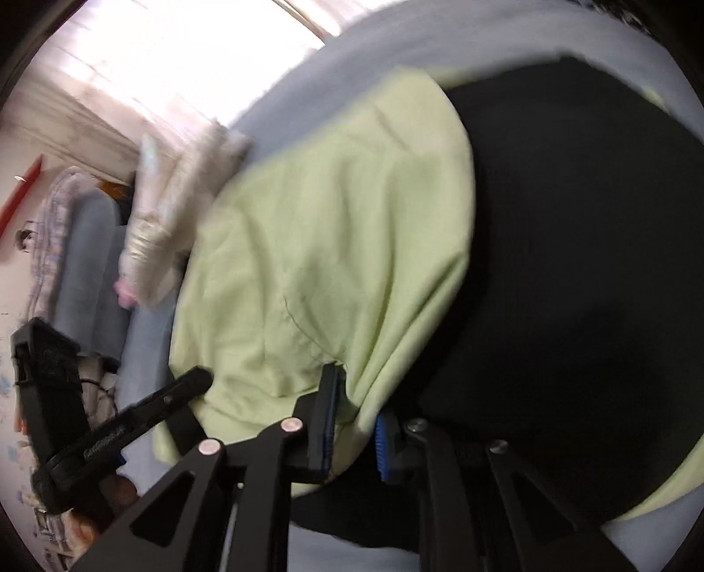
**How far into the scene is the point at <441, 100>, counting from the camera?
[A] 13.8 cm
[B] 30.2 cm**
[A] 13.8 cm

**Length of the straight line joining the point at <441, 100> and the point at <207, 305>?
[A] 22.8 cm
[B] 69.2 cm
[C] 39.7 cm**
[A] 22.8 cm

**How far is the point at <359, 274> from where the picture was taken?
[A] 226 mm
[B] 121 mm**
[B] 121 mm

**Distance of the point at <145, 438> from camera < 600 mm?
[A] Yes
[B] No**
[A] Yes

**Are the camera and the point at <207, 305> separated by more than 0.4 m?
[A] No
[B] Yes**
[A] No

